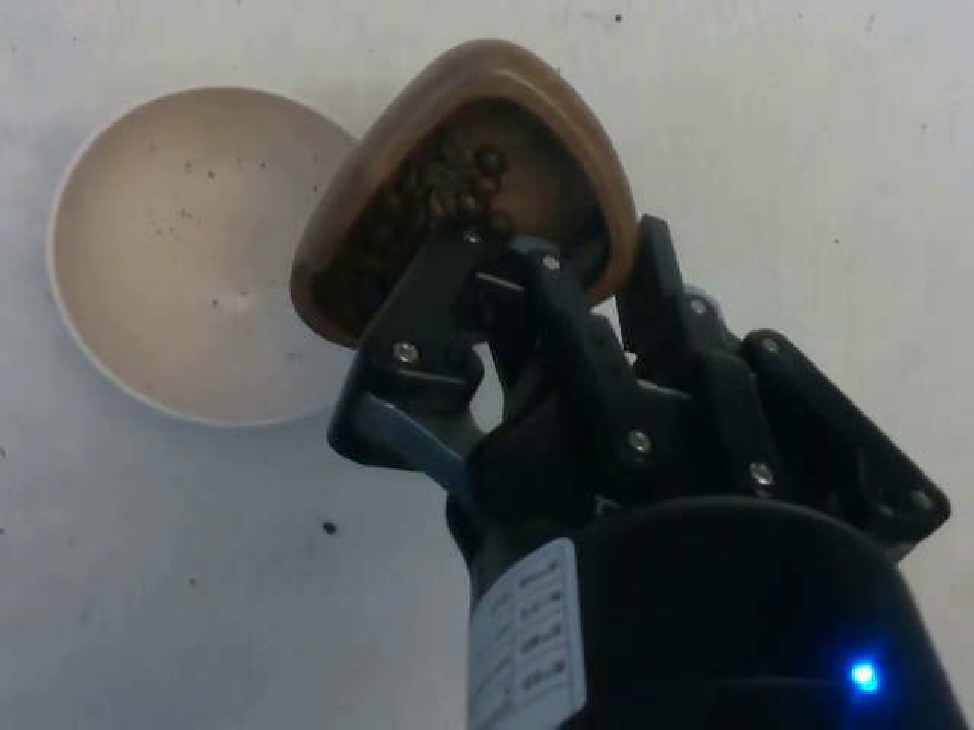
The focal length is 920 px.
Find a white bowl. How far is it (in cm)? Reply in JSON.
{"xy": [184, 206], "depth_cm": 35.3}
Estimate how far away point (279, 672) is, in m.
0.45
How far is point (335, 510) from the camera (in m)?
0.42
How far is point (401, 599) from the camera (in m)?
0.45
